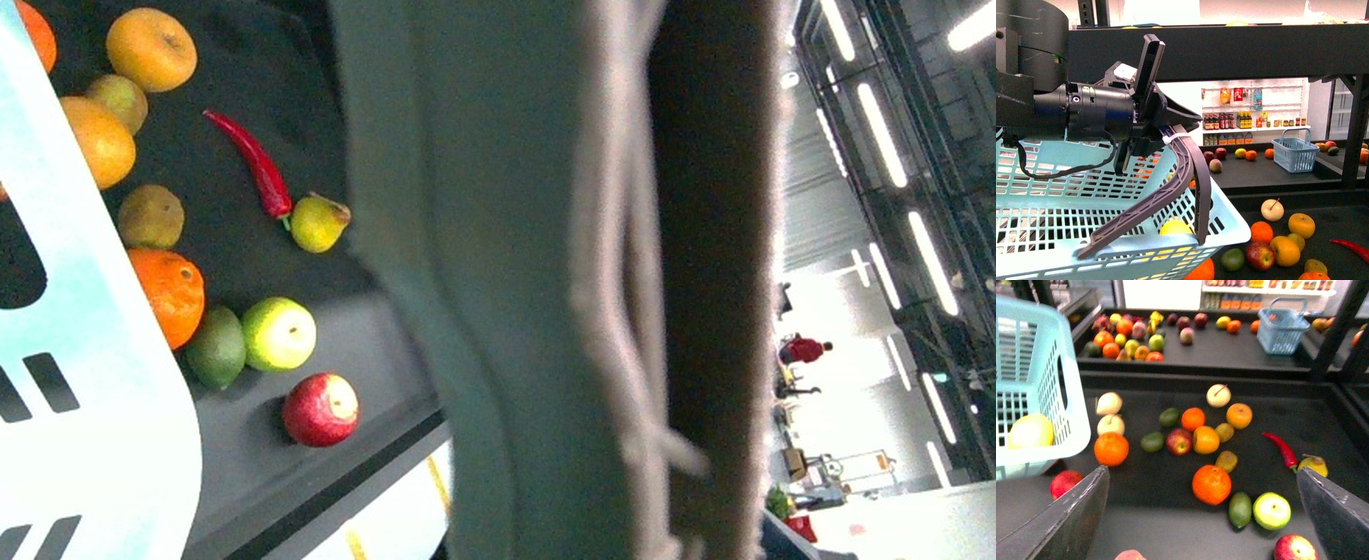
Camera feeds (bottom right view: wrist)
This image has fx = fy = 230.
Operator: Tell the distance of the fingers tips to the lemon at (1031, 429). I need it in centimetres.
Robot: Around 37.2 centimeters, I'd say.
